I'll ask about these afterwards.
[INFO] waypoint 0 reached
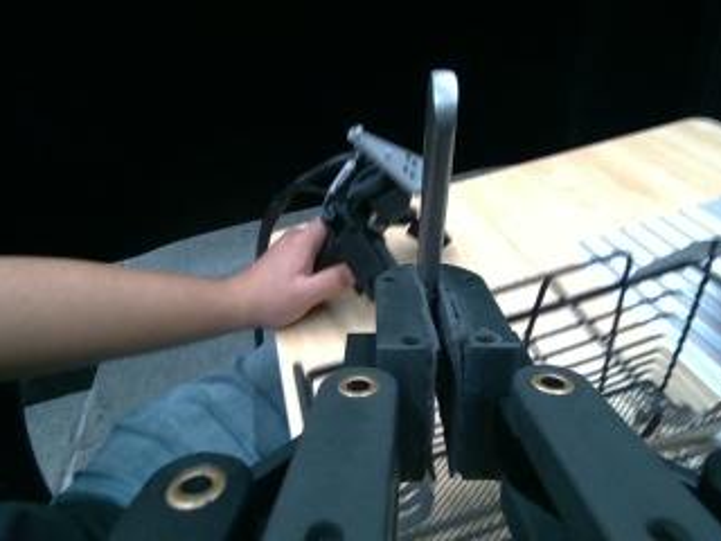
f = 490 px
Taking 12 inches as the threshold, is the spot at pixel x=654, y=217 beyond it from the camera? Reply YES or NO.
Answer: YES.
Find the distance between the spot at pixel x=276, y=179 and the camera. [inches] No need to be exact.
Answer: 52 inches.
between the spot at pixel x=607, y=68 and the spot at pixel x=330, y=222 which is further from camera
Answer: The spot at pixel x=607, y=68.
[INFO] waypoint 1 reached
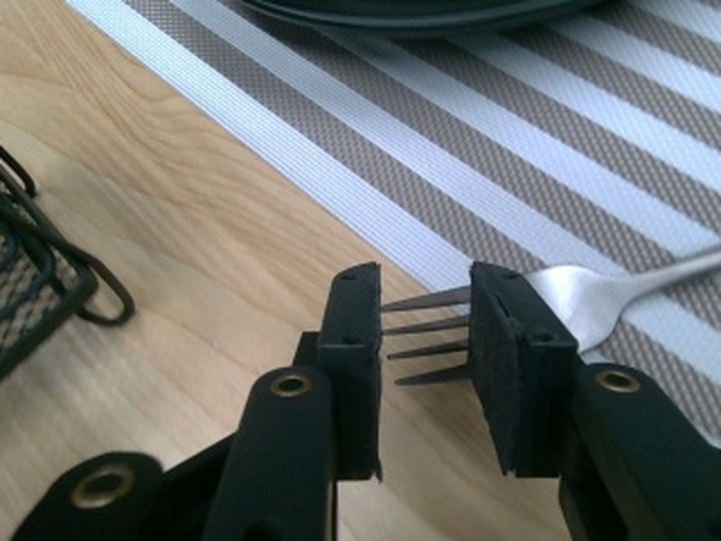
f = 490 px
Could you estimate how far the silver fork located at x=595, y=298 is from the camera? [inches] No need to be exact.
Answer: 5 inches.
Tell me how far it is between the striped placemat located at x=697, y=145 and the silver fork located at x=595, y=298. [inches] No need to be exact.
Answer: 2 inches.
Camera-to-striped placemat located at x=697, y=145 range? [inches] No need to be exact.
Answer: 5 inches.
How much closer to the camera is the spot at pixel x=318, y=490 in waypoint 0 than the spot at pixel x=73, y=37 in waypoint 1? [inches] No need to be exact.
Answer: 6 inches.
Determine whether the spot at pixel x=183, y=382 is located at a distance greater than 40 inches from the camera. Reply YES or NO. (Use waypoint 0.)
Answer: YES.
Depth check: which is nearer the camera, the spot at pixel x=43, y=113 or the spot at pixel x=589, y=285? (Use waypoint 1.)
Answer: The spot at pixel x=589, y=285.
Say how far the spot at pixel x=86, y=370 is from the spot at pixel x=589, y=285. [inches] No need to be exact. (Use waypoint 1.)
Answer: 6 inches.
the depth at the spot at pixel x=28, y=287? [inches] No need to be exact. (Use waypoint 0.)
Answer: 14 inches.
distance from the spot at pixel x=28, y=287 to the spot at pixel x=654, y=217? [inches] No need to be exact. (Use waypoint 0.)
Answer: 21 inches.
